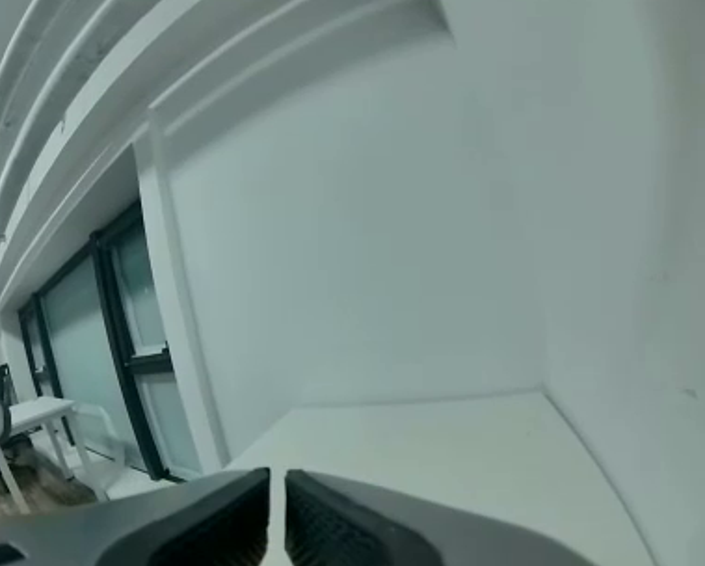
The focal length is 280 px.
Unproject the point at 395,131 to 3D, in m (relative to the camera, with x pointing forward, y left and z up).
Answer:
(0.613, -0.104, 0.333)

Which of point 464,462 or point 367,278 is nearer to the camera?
point 464,462

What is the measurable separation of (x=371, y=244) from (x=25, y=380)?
13.947 feet

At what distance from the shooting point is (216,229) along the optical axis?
0.752 m

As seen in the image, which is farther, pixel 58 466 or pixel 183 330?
pixel 58 466

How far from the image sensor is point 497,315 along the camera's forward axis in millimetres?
578

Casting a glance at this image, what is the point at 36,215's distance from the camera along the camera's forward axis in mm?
1060

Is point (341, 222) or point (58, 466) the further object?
point (58, 466)

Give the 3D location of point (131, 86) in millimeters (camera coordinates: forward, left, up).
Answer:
(744, 747, 780)

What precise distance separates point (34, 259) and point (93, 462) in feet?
5.703

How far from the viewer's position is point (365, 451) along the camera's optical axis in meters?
0.441

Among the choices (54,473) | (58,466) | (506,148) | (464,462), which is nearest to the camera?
(464,462)

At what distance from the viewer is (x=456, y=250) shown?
59.5cm

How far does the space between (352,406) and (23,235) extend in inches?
95.60

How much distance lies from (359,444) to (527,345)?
39.7cm

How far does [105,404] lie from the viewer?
1429 mm

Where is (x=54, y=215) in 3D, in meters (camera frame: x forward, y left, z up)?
(1.023, 1.613, 0.476)

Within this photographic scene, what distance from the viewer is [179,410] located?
1.232 meters

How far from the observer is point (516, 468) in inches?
13.09

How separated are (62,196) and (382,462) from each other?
6.224 feet

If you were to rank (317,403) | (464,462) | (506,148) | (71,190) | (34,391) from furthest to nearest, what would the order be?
(34,391)
(71,190)
(317,403)
(506,148)
(464,462)

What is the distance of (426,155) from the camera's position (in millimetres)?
601

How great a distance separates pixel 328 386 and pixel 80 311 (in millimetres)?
2104
